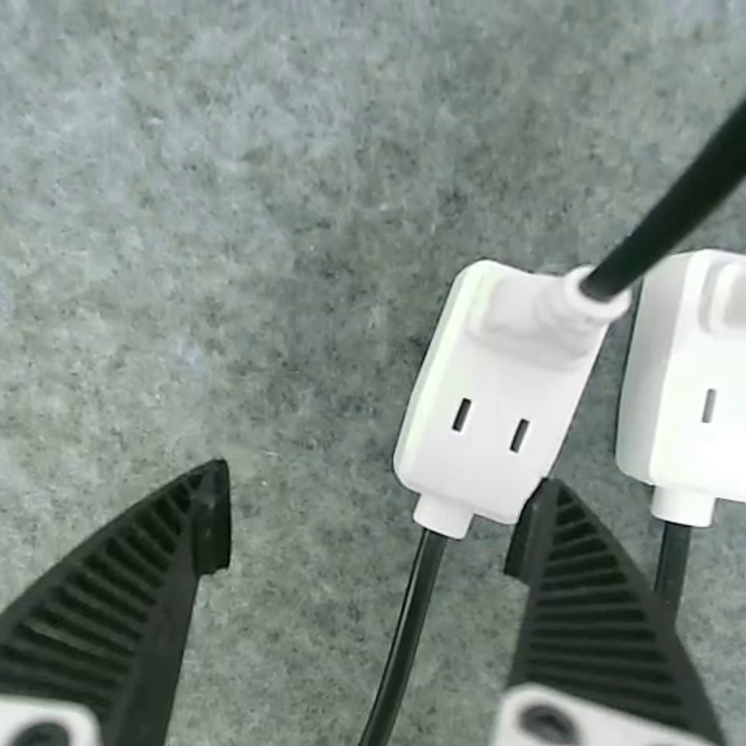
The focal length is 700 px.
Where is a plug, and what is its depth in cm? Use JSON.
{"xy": [541, 311], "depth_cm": 11.8}
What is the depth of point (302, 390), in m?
0.161
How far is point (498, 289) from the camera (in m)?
0.131
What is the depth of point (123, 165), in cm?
15.9
